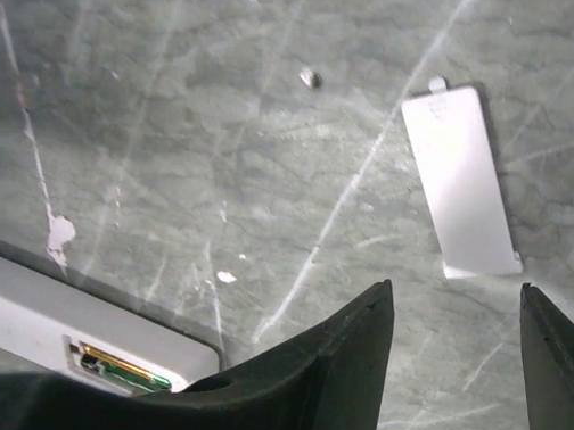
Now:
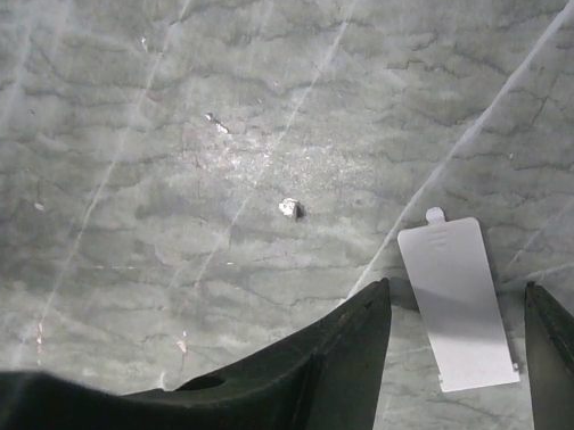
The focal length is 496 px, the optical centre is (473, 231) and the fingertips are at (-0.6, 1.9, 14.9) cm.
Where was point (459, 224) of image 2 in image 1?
[460, 96]
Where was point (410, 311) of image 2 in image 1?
[416, 190]
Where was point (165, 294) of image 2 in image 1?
[209, 163]
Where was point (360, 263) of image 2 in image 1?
[370, 136]
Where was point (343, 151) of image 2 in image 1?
[354, 18]
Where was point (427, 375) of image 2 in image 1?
[433, 261]
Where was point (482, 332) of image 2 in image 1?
[484, 218]
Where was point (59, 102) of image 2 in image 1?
out of view
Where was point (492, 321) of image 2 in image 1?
[494, 205]
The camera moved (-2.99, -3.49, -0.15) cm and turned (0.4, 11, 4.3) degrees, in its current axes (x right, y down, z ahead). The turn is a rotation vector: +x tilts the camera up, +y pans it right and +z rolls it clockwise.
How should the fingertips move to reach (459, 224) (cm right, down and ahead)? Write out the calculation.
Same point in image 1: (460, 96)
Lens distortion: small
With the camera's turn undone = (460, 96) rotated by (-0.4, -11, -4.3) degrees = (353, 101)
Shift in y = 101 - 224 = -123 px
Pixels from centre = 101 - 231 = -130 px
Depth = (focal length * move down - pixels from centre * move ahead) / shift = (496 * (-3.49) - (-130) * (-0.15)) / (-123) = (-1731.04 - 19.5) / (-123) = -1750.54 / (-123) = 14.2 cm
Right of the camera = (x - centre x) * depth / focal length = (459 - 473) * 14.2 / 496 = -0.4 cm
Down from the camera = (y - centre y) * depth / focal length = (224 - 231) * 14.2 / 496 = -0.2 cm
Offset = (right, down, depth) - fingertips = (-0.4, -0.2, 14.2) - (-0.6, 1.9, 14.9) = (0.2, -2.1, -0.7) cm
Is that point where the fingertips would close? no
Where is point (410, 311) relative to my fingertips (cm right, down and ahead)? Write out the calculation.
Same point in image 1: (416, 190)
Lens distortion: small
With the camera's turn undone = (416, 190) rotated by (-0.4, -11, -4.3) degrees = (313, 200)
Shift in y = 200 - 311 = -111 px
Pixels from centre = 200 - 231 = -31 px
Depth = (focal length * move down - pixels from centre * move ahead) / shift = (496 * (-3.49) - (-31) * (-0.15)) / (-111) = (-1731.04 - 4.65) / (-111) = -1735.69 / (-111) = 15.6 cm
Right of the camera = (x - centre x) * depth / focal length = (410 - 473) * 15.6 / 496 = -2.0 cm
Down from the camera = (y - centre y) * depth / focal length = (311 - 231) * 15.6 / 496 = 2.5 cm
Offset = (right, down, depth) - fingertips = (-2.0, 2.5, 15.6) - (-0.6, 1.9, 14.9) = (-1.4, 0.6, 0.7) cm
Is that point where the fingertips would close? yes
